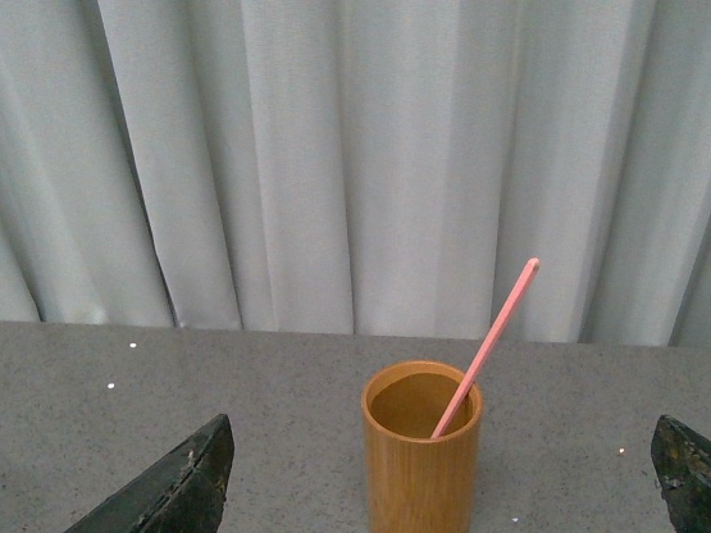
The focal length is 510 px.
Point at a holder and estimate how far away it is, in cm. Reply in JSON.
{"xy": [422, 464], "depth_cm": 32.2}
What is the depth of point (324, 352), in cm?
60.3
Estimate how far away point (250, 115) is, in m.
0.524
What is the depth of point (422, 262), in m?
0.586
